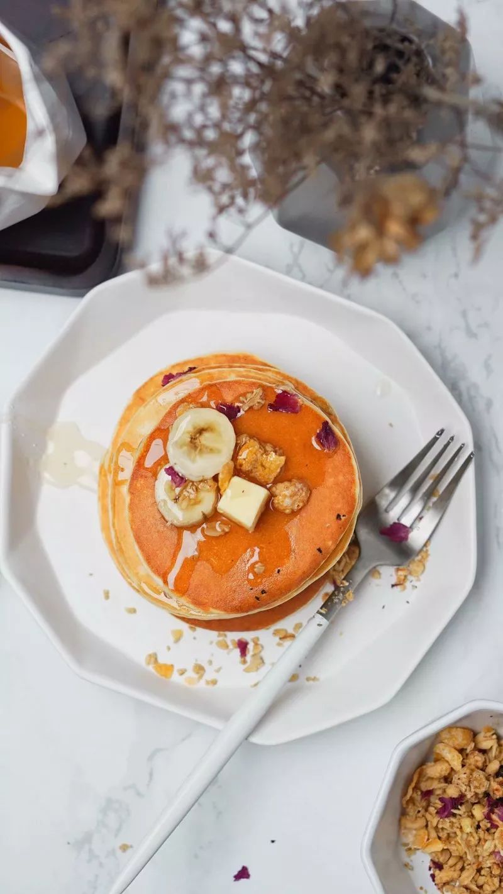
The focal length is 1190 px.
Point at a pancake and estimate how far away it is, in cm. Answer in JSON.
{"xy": [231, 554], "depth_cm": 44.7}
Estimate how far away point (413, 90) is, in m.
0.364
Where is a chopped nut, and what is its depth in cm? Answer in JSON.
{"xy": [258, 459], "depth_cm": 43.9}
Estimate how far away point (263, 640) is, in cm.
47.0
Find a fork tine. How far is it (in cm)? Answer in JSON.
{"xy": [437, 508], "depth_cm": 45.9}
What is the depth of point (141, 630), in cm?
47.6
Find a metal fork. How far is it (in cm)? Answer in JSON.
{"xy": [403, 512], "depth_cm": 46.2}
